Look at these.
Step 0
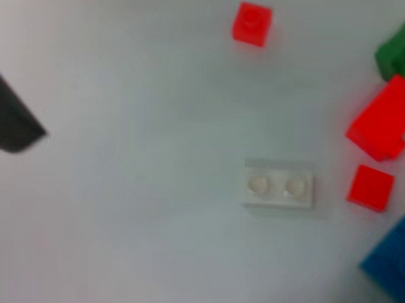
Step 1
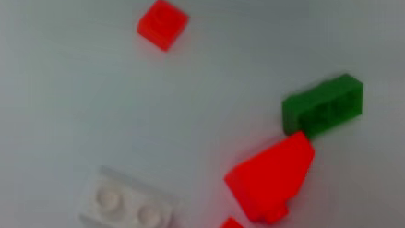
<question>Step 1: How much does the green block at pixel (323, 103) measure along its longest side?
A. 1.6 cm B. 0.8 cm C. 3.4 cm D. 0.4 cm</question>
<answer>C</answer>
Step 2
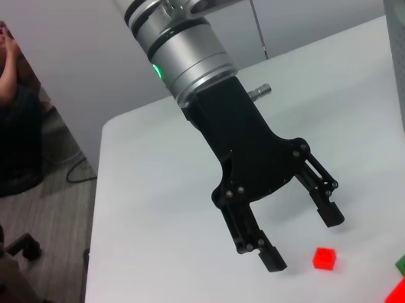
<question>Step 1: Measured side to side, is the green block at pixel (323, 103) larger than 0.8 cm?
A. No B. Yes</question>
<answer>B</answer>
